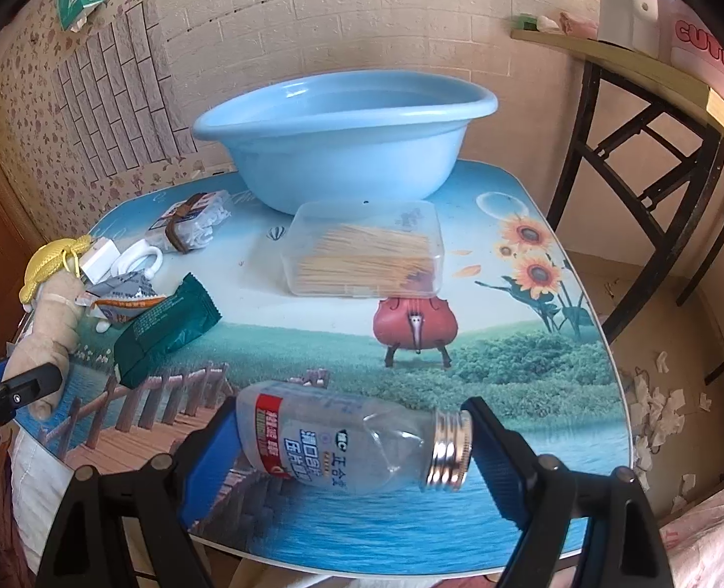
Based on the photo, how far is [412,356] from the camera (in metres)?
0.149

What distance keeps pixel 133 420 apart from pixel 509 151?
88.5 centimetres

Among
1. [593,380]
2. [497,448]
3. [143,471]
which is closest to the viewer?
[143,471]

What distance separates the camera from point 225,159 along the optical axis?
31.60 inches

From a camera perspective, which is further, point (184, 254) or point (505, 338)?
point (184, 254)

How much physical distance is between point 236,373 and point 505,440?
0.132 meters

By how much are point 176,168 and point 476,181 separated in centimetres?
97.9

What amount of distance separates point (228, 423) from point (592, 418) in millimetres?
168

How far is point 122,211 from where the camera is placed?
337 mm

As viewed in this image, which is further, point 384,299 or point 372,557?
point 384,299

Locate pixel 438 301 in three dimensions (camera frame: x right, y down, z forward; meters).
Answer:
(0.044, 0.004, 0.172)

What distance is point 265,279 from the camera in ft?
0.639

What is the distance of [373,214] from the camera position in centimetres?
22.4

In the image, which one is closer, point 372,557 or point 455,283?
point 372,557

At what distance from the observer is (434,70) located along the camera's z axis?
1.822 ft

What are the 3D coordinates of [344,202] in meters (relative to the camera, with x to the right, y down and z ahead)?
(-0.012, -0.064, 0.207)

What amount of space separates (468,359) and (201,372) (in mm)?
145

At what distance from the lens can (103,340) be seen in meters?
0.170

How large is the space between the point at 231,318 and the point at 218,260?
0.065 metres

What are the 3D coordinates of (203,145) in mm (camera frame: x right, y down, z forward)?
(-483, -469, 764)

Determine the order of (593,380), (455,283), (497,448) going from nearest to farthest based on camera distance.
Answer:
(497,448)
(593,380)
(455,283)

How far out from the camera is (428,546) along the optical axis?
87 millimetres

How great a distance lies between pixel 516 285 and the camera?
177mm
